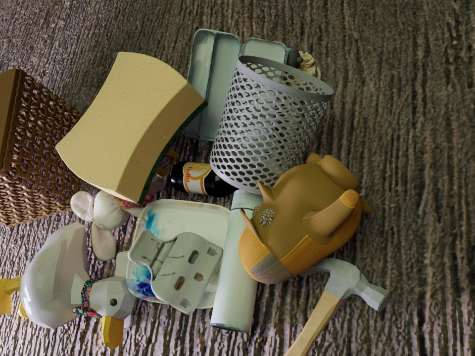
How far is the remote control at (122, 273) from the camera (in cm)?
86.6
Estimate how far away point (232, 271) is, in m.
0.72
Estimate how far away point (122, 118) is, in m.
0.79
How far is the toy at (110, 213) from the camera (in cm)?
91.0
